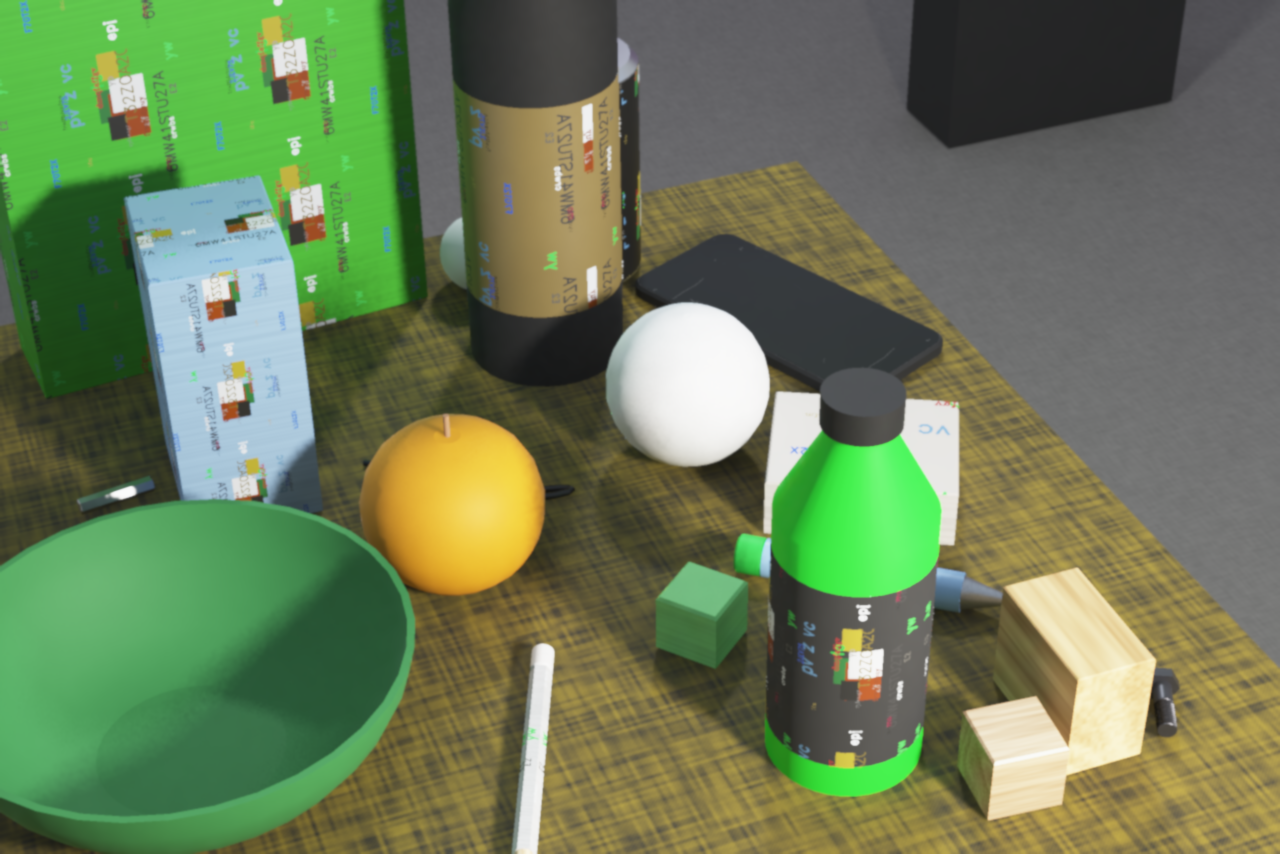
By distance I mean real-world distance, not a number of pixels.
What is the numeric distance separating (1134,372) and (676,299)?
1.232 m

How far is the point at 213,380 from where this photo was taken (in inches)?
36.23

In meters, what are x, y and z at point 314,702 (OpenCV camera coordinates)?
(-0.129, 0.109, 0.865)

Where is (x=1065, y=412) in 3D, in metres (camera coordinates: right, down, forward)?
(0.425, -0.014, 2.177)

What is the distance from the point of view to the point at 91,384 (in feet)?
3.469

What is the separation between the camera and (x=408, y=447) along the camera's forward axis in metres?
0.898

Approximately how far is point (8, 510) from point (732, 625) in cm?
33.7

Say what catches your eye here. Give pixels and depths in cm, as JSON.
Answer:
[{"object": "ball", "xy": [687, 384], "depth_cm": 95.3}, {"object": "box", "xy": [226, 343], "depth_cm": 91.2}]

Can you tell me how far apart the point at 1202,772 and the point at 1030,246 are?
1.650m

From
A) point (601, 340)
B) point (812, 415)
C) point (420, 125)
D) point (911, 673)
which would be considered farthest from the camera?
point (420, 125)

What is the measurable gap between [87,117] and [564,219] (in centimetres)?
22.0

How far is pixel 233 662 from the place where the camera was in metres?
0.887

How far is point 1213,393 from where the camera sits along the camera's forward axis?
2.201m

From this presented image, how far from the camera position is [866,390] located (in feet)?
2.488

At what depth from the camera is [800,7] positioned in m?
2.954

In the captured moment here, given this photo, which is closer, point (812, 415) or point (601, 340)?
point (812, 415)

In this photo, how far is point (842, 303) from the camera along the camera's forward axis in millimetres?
1098

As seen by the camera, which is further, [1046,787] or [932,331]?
[932,331]
